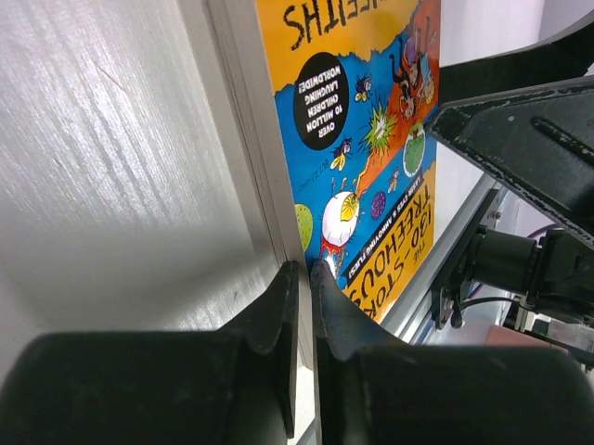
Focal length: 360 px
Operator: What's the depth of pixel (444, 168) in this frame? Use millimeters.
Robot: Around 304 millimeters.
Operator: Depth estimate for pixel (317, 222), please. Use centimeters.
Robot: Around 13.9 centimeters.
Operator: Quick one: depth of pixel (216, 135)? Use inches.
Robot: Around 4.7 inches.
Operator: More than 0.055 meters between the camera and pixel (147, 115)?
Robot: Yes.
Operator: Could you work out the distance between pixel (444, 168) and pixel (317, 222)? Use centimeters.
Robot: Around 20.6 centimeters.
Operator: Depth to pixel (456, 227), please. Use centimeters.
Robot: Around 36.8 centimeters.
